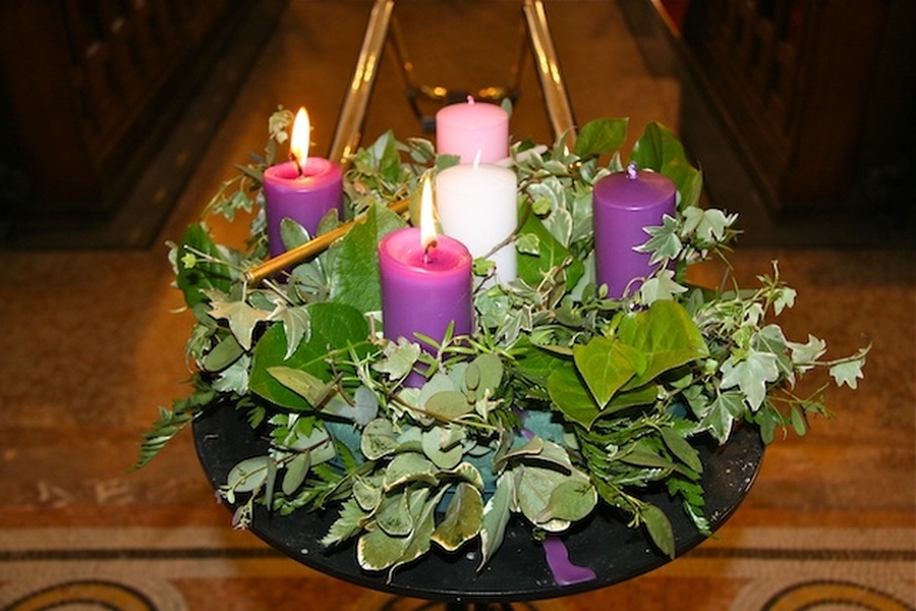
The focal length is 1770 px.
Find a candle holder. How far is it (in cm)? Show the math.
Location: (498, 382)
Endpoints: (161, 417), (865, 354)
Size in pixels = sqrt((865 - 161)**2 + (417 - 354)**2) = 707 px
Physical size ~ 55.2 cm
Depth = focal length * physical size / size in pixels = 1770 * 55.2 / 707 = 138.2 cm
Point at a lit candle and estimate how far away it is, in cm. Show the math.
Location: (424, 284)
Endpoints: (422, 382), (424, 182)
Size in pixels = sqrt((424 - 422)**2 + (382 - 182)**2) = 200 px
Physical size ~ 15.3 cm
Depth = focal length * physical size / size in pixels = 1770 * 15.3 / 200 = 135.4 cm
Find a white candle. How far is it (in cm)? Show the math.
Location: (481, 212)
Endpoints: (460, 165), (513, 279)
Size in pixels = sqrt((513 - 460)**2 + (279 - 165)**2) = 126 px
Physical size ~ 10.3 cm
Depth = focal length * physical size / size in pixels = 1770 * 10.3 / 126 = 144.7 cm
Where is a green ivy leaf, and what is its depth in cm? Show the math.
Location: (309, 352)
Endpoints: (251, 389), (361, 314)
Size in pixels = sqrt((361 - 251)**2 + (389 - 314)**2) = 133 px
Physical size ~ 10.5 cm
Depth = focal length * physical size / size in pixels = 1770 * 10.5 / 133 = 139.7 cm
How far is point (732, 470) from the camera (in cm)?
143.9
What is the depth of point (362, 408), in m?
1.358
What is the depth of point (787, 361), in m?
1.389
